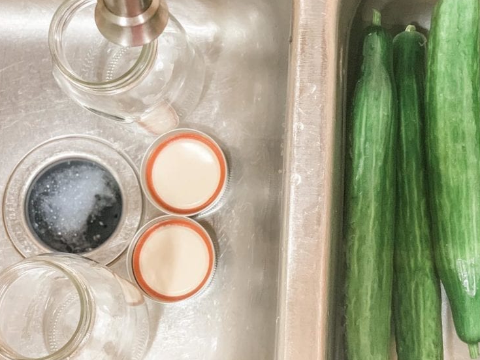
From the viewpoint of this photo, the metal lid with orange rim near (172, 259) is 60.1 cm away.
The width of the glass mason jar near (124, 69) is 8.8 cm.
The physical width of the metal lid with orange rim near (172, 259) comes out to 6.5 cm.
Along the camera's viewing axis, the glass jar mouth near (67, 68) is 54.2 cm out.
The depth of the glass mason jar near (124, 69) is 59.1 cm.
